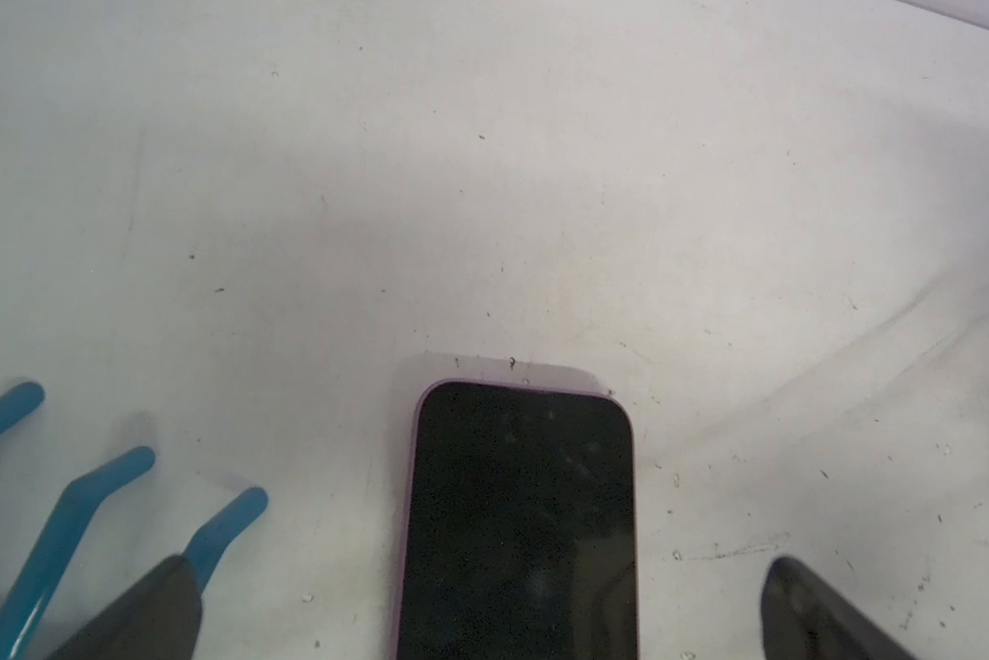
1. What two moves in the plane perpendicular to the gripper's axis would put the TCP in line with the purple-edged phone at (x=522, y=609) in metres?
right 0.010m; down 0.064m
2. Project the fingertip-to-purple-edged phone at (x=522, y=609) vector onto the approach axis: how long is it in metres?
0.039m
